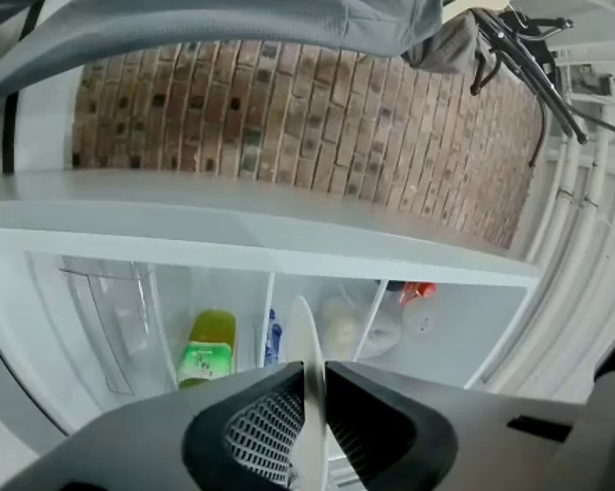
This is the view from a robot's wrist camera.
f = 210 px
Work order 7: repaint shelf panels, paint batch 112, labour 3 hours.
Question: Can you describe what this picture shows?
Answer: A wide-angle view from a gripper shows a shelf unit with several compartments holding bottles and other items, with a brick wall behind it and pipes on the right.

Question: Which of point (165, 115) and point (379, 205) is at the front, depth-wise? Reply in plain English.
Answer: Checking point (165, 115) against point (379, 205), the one with less depth is point (165, 115).

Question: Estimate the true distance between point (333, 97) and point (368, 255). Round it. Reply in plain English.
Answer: The 3D distance between point (333, 97) and point (368, 255) comes to 63cm.

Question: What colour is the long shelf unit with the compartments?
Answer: The shelf unit is white.

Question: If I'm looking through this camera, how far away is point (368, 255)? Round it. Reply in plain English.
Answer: From where the picture was taken, point (368, 255) is about 15cm away.

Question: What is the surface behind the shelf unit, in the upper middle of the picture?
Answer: It is a brick wall.

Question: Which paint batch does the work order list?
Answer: Batch 112

